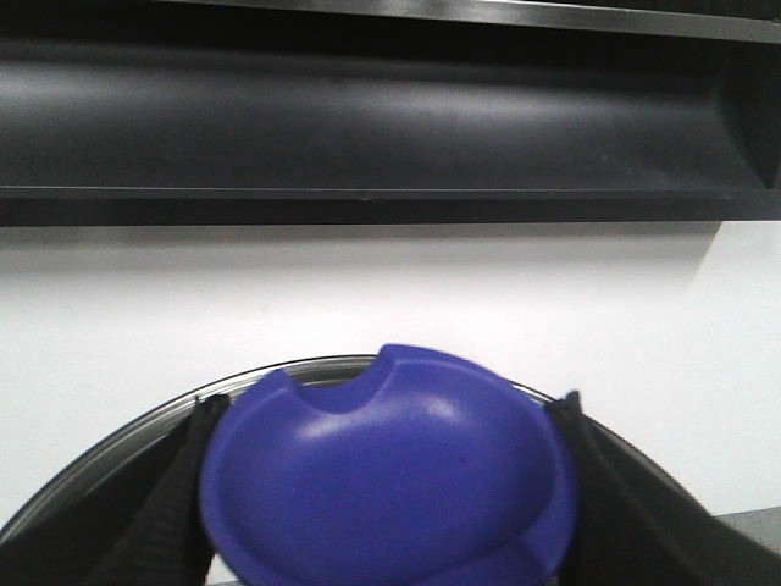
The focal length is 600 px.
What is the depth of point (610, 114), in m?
0.428
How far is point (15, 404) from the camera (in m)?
0.408
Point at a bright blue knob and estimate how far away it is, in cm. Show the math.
Location: (419, 473)
Edge pixels: (204, 465), (572, 465)
Size in pixels = 572 - 204 = 368 px
True size: about 5.6 cm
Depth = focal length * true size / size in pixels = 600 * 5.6 / 368 = 9.1 cm
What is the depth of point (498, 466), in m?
0.096
